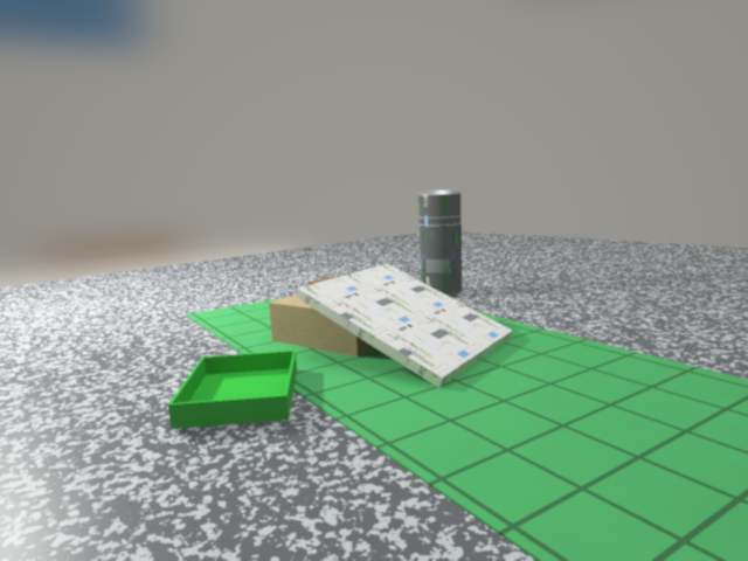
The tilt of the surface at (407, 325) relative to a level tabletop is 22°.
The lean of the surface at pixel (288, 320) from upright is 0°.
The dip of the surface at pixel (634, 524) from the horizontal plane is 0°.
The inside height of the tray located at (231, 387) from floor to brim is 0.015 meters.
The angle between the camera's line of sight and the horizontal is 11°.
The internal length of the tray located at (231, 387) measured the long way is 0.091 meters.
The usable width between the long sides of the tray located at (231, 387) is 0.071 meters.
